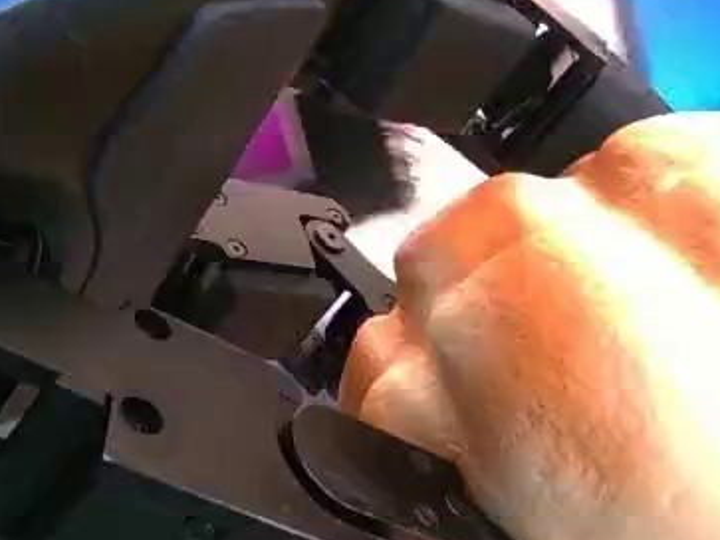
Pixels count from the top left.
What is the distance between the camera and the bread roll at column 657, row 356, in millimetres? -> Somewhere near 86 mm.
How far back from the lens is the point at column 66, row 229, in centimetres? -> About 6.9 cm from the camera.
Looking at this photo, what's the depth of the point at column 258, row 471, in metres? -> Around 0.067 m.
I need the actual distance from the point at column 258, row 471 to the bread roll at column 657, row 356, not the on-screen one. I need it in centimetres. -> My estimate is 4.6 cm.
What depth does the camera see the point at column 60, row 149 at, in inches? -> Depth: 2.5 in.
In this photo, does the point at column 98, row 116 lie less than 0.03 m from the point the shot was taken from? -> No.
